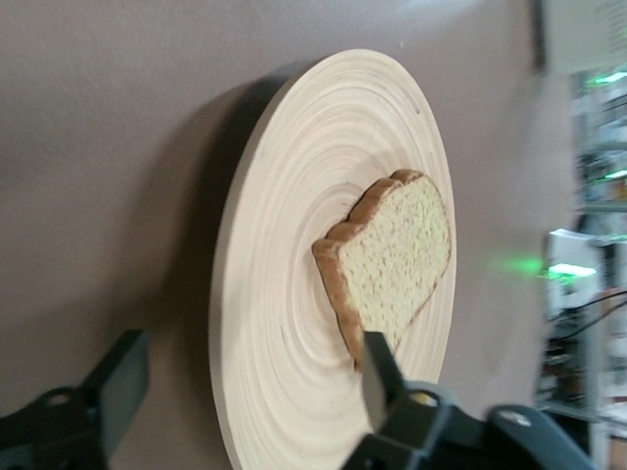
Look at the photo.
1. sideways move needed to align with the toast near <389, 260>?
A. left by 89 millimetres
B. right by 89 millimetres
B
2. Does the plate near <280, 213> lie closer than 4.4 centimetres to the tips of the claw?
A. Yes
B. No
B
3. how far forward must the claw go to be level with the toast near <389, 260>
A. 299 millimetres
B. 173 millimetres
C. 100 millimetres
B
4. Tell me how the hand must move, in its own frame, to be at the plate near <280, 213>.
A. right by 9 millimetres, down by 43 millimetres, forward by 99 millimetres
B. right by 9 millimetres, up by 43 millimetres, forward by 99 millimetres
B
